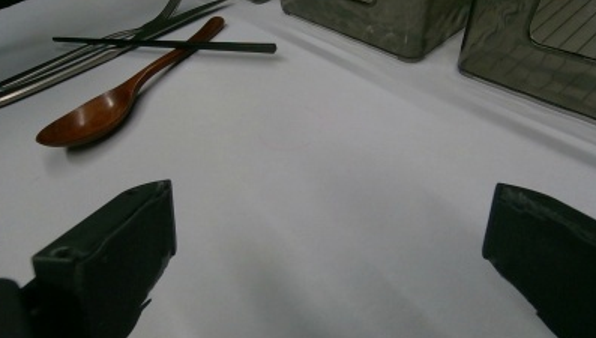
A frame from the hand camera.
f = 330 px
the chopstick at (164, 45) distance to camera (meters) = 0.28
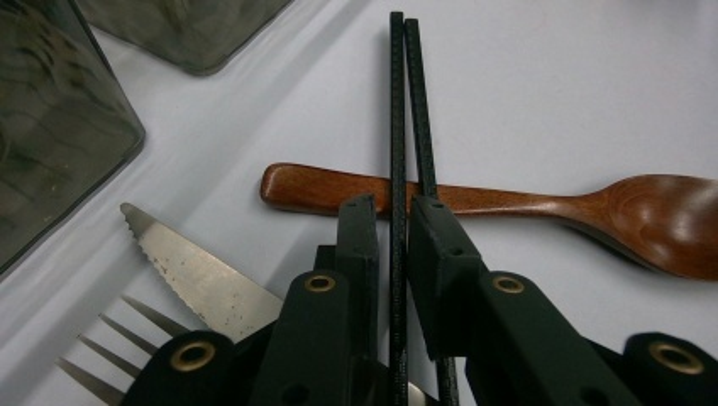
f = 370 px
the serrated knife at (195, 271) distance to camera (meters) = 0.11
